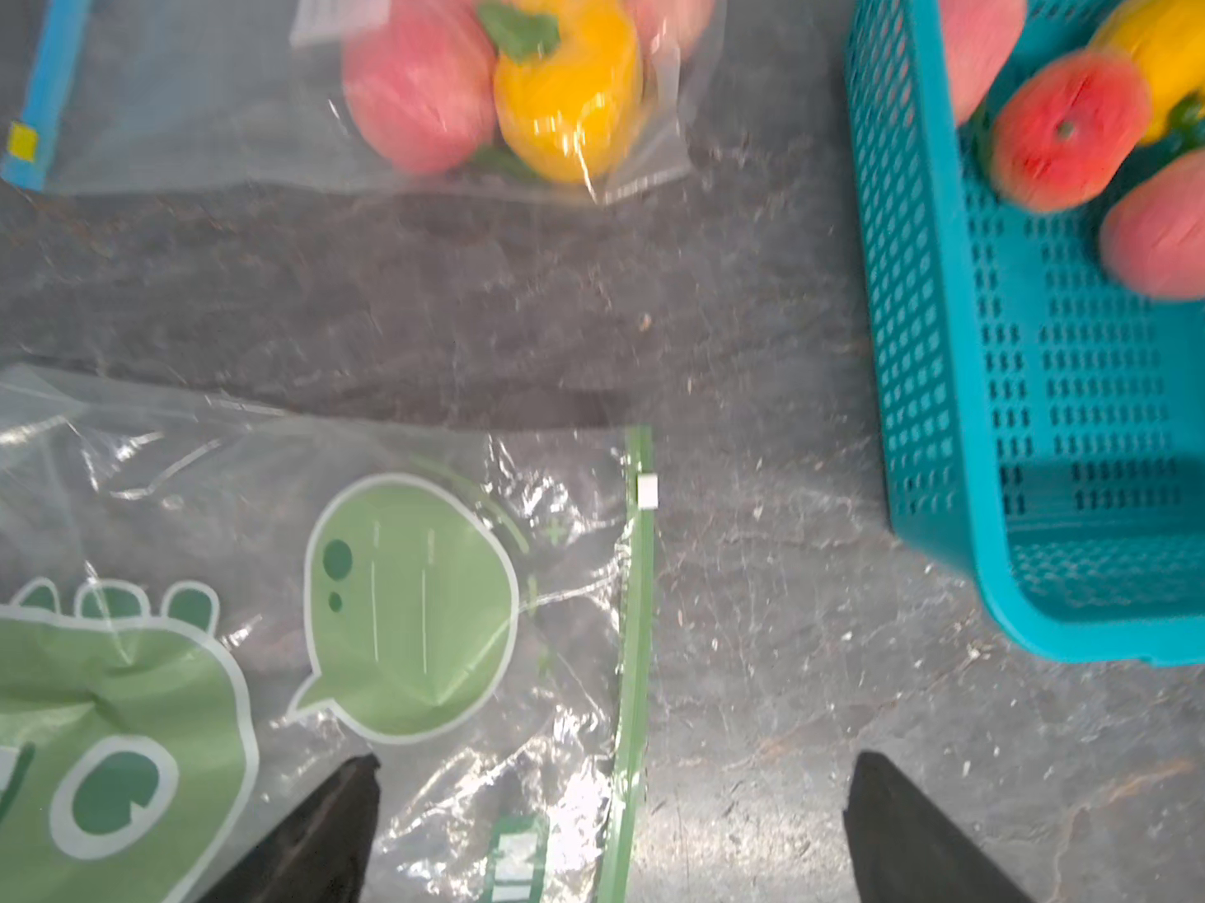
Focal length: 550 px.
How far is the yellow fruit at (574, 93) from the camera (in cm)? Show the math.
True size ≈ 6.3 cm
Edges: (495, 93), (641, 93)
Size in the image = 641 - 495 = 146 px
Distance = focal length × true size / size in the image = 550 × 6.3 / 146 = 23.7 cm
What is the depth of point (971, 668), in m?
0.29
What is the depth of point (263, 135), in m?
0.28
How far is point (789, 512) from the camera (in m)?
0.29
